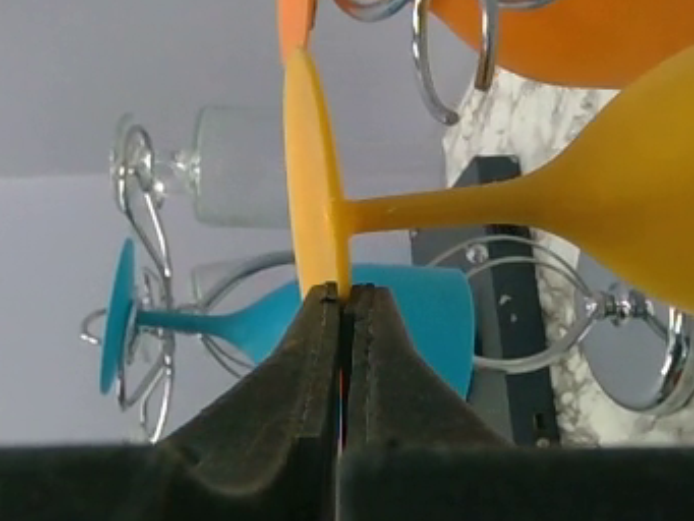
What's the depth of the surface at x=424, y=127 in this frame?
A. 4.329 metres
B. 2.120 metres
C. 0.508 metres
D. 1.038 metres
D. 1.038 metres
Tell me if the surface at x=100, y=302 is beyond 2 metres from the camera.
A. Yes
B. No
B. No
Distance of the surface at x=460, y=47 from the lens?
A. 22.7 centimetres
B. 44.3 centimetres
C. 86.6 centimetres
C. 86.6 centimetres
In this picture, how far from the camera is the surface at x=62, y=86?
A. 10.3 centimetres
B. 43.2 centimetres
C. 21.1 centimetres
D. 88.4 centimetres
D. 88.4 centimetres
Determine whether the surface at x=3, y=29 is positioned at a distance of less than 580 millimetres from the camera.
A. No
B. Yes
A. No
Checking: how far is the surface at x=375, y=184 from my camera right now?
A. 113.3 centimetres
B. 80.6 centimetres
A. 113.3 centimetres
